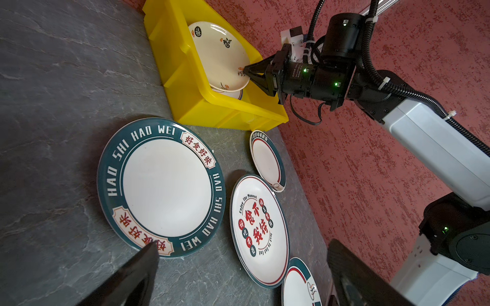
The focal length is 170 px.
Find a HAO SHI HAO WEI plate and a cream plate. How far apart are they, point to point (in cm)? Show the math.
HAO SHI HAO WEI plate: pixel (160, 183), depth ≈ 23.5 cm
Cream plate: pixel (223, 56), depth ≈ 39.4 cm
Gap across the image ≈ 25.4 cm
Depth gap = 39.4 − 23.5 = 15.9 cm
Distance = √(gap across the image² + depth gap²) = √(25.4² + 15.9²) = 30.0 cm
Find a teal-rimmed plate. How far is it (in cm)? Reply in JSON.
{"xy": [268, 162], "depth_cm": 52.4}
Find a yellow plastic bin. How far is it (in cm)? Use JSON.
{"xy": [199, 106], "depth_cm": 27.2}
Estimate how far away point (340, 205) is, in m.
0.696
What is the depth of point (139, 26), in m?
0.329
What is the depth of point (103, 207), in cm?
16.6
